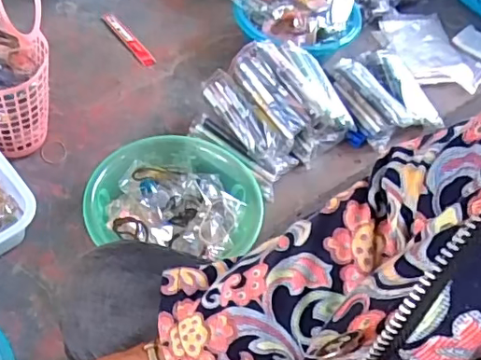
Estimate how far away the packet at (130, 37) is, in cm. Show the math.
Endpoints: (106, 14), (152, 66)
Actual span ≈ 13.4 cm
Span in pixels = sqrt((152 - 106)^2 + (66 - 14)^2) = 69 px
Focal length ≈ 540 px
Depth = focal length * actual span / span in pixels = 540 * 13.4 / 69 = 104.9 cm
